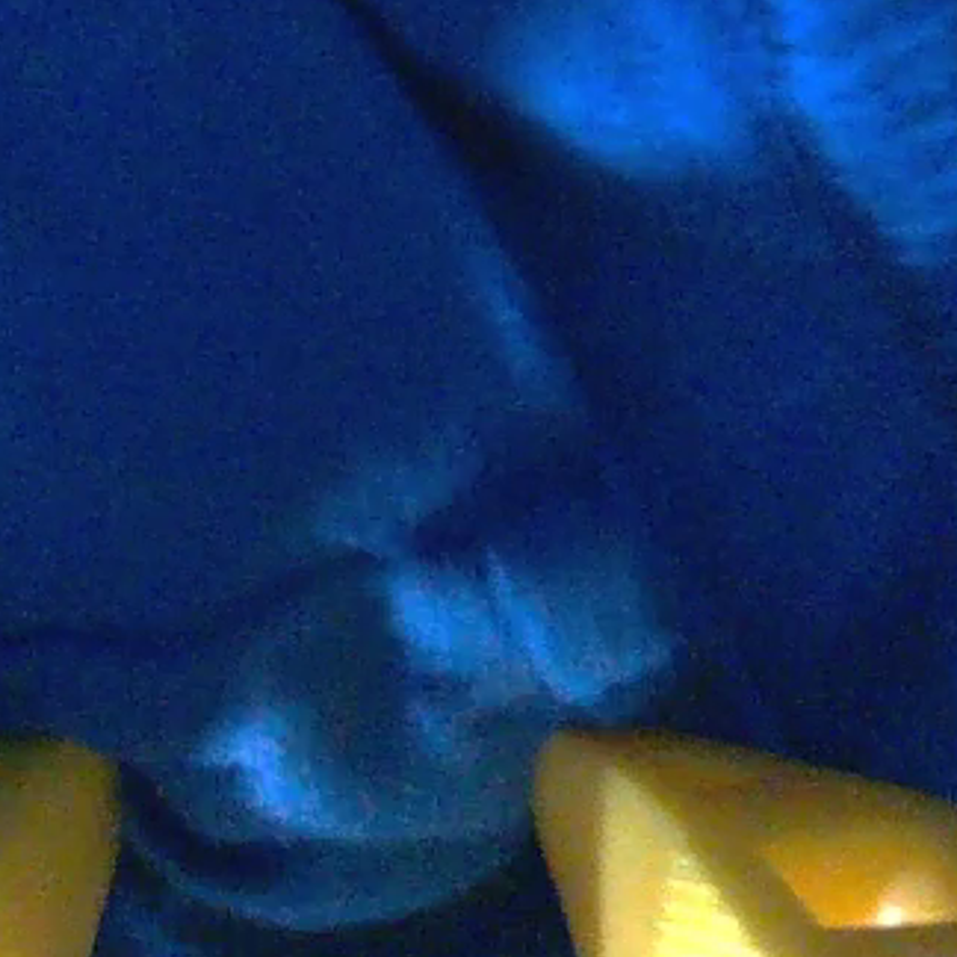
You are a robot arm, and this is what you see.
What's the spacing between the jaw tips and the blue cloth located at (104,152)?
A: 3.5 cm
B: 2.2 cm
C: 5.4 cm
D: 8.5 cm
C: 5.4 cm
